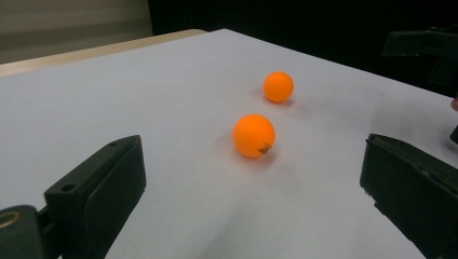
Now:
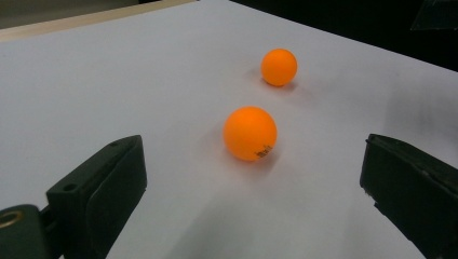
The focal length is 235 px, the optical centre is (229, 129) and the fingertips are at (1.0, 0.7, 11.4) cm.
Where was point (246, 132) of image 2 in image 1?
[251, 133]
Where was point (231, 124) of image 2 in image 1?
[238, 127]
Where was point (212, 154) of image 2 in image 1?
[222, 153]
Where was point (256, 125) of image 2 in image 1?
[258, 127]
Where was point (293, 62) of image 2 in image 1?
[290, 82]
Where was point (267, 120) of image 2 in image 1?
[267, 124]
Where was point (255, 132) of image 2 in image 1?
[257, 132]
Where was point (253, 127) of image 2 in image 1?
[255, 129]
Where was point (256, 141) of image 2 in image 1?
[258, 140]
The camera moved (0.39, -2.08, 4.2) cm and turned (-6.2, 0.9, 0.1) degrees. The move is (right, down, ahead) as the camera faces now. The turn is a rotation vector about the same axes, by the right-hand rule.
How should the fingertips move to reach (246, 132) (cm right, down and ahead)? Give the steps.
In image 1: (251, 133)
Lens distortion: small
Without the rotation = (251, 133) rotated by (6.2, -0.9, -0.1) degrees = (247, 107)
Shift in y = 107 - 132 = -25 px
Pixels from centre = 107 - 129 = -22 px
Depth = (focal length * move down - pixels from centre * move ahead) / shift = (235 * (-2.08) - (-22) * 4.2) / (-25) = (-488.8 - (-92.4)) / (-25) = -396.4 / (-25) = 15.9 cm
Right of the camera = (x - centre x) * depth / focal length = (246 - 229) * 15.9 / 235 = 1.2 cm
Down from the camera = (y - centre y) * depth / focal length = (132 - 129) * 15.9 / 235 = 0.2 cm
Offset = (right, down, depth) - fingertips = (1.2, 0.2, 15.9) - (1.0, 0.7, 11.4) = (0.2, -0.5, 4.5) cm
Between the fingers? no
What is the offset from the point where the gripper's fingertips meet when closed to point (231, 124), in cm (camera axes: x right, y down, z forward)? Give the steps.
In image 1: (238, 127)
Lens distortion: small
Without the rotation = (238, 127) rotated by (6.2, -0.9, -0.1) degrees = (234, 101)
Shift in y = 101 - 124 = -23 px
Pixels from centre = 101 - 129 = -28 px
Depth = (focal length * move down - pixels from centre * move ahead) / shift = (235 * (-2.08) - (-28) * 4.2) / (-23) = (-488.8 - (-117.6)) / (-23) = -371.2 / (-23) = 16.1 cm
Right of the camera = (x - centre x) * depth / focal length = (231 - 229) * 16.1 / 235 = 0.1 cm
Down from the camera = (y - centre y) * depth / focal length = (124 - 129) * 16.1 / 235 = -0.3 cm
Offset = (right, down, depth) - fingertips = (0.1, -0.3, 16.1) - (1.0, 0.7, 11.4) = (-0.9, -1.0, 4.7) cm
Between the fingers? no
